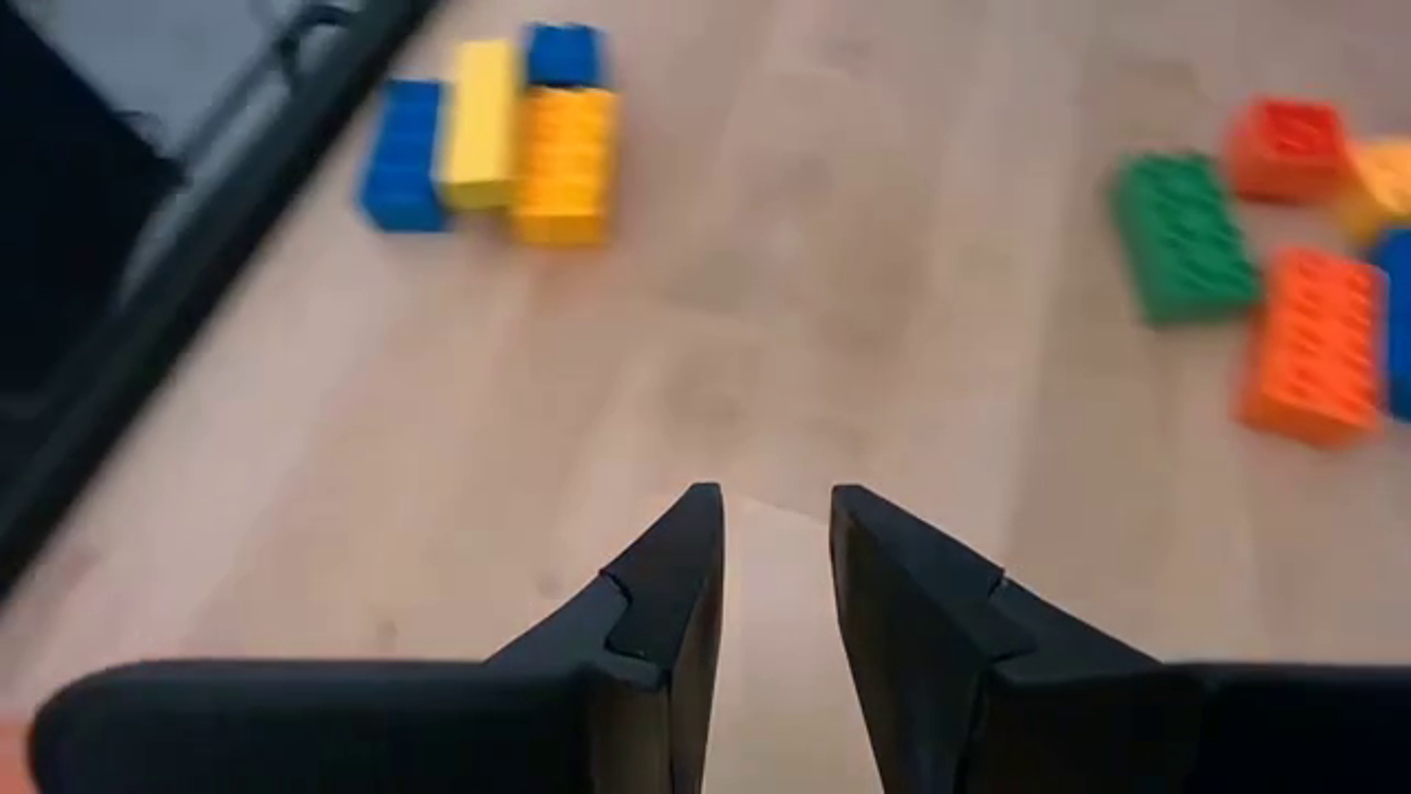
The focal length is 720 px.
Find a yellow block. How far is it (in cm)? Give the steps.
Location: (477, 129)
Edge pixels: (444, 121), (514, 127)
Span in pixels = √((514 − 444)² + (127 − 121)²) = 70 px
Actual span ≈ 2.7 cm
Depth = focal length × actual span ÷ span in pixels = 720 × 2.7 ÷ 70 = 27.8 cm
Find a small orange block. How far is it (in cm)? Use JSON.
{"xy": [1310, 400], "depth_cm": 22.4}
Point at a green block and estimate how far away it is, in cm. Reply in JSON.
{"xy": [1182, 239], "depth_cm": 24.8}
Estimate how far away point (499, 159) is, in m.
0.26
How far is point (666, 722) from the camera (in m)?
0.06
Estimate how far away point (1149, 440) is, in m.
0.24
